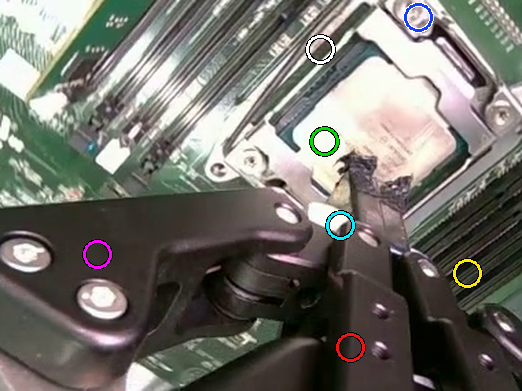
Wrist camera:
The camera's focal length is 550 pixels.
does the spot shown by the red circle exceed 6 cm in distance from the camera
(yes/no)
Yes.
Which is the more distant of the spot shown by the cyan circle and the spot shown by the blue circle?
The spot shown by the blue circle.
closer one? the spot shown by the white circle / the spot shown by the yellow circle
The spot shown by the white circle.
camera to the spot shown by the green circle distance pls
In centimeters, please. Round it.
18 cm.
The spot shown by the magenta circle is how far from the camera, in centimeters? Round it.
8 cm.
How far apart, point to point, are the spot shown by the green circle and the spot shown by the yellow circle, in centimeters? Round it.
8 cm.
